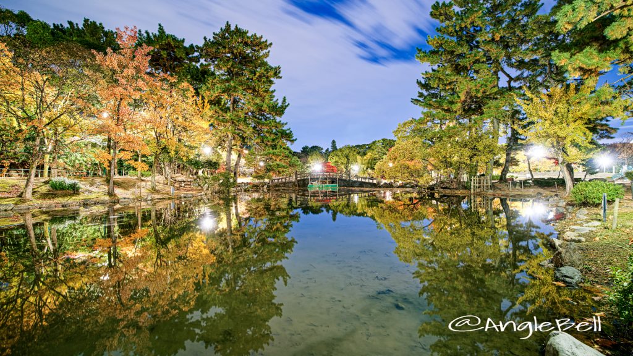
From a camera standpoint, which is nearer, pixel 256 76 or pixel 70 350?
pixel 70 350

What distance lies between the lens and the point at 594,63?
33.5 ft

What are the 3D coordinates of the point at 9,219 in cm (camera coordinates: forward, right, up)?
(1173, -1455, -195)

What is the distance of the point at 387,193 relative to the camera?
31297mm

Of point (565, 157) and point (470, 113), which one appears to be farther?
point (470, 113)

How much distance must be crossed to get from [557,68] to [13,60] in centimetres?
3970

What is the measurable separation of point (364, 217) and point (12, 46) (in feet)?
74.3

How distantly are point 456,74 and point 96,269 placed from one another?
3014 centimetres

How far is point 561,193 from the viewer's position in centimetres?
2195

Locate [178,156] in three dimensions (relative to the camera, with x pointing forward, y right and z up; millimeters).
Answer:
(26734, -14858, 2371)

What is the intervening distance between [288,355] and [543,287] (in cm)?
494

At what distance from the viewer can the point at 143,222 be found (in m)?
11.1

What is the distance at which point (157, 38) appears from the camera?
2672 centimetres

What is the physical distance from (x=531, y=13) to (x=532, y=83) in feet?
20.6

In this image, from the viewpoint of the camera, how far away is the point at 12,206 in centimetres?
1393

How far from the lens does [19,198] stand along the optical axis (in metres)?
15.0

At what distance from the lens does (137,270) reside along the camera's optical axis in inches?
219

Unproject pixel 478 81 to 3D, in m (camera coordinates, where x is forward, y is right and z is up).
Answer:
(23.17, 15.14, 9.06)

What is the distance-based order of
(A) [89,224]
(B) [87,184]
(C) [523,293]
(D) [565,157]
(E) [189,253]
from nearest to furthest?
(C) [523,293], (E) [189,253], (A) [89,224], (D) [565,157], (B) [87,184]

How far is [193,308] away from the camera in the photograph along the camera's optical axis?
160 inches

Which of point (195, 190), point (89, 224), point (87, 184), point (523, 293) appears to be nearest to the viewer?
point (523, 293)

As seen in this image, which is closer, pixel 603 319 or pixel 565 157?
pixel 603 319

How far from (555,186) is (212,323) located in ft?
117
